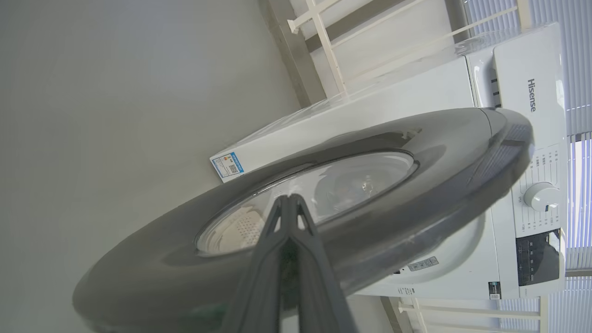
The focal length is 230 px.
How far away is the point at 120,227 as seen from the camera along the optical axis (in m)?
0.48

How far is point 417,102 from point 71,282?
0.72 m

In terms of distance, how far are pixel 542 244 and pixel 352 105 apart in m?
0.46

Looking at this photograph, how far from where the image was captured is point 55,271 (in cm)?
38.6

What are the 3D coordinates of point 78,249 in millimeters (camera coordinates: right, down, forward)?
(-423, 171, 422)

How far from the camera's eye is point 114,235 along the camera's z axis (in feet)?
1.55

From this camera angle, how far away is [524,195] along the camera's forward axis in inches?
15.33

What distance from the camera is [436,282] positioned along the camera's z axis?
1.897ft

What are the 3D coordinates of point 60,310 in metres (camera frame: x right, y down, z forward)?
(-0.420, 0.266, 0.375)

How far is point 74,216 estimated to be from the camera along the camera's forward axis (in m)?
0.43

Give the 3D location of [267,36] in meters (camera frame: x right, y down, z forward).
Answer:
(-0.132, -0.598, 1.063)

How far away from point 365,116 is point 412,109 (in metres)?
0.08

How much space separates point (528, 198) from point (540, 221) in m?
0.07

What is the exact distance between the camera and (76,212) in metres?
0.43

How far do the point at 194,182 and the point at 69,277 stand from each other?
1.053 ft

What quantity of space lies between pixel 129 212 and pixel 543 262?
89.2 cm

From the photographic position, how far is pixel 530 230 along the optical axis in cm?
40.8

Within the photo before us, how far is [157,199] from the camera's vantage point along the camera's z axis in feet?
1.83
